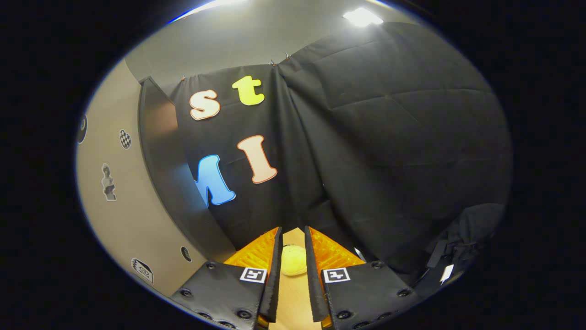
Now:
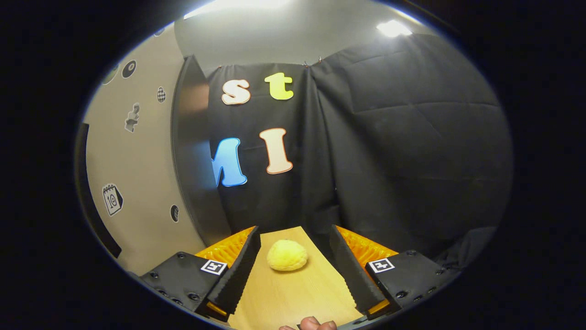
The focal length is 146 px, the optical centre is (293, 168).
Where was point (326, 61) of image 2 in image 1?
[293, 57]
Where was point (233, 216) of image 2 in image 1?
[231, 231]
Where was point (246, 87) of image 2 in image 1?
[214, 97]
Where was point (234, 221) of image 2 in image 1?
[233, 236]
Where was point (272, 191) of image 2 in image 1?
[262, 199]
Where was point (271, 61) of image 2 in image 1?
[235, 64]
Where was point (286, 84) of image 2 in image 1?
[255, 87]
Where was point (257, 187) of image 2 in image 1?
[247, 198]
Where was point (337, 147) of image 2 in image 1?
[317, 146]
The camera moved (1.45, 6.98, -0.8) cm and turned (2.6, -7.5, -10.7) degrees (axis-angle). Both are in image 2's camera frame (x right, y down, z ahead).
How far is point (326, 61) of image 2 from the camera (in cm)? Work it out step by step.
In image 1: (293, 57)
Lens distortion: too large to triangulate
Depth by eye ≈ 78.2 cm
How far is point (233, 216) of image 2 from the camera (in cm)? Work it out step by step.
In image 1: (231, 231)
Lens distortion: too large to triangulate
Depth by eye ≈ 80.4 cm
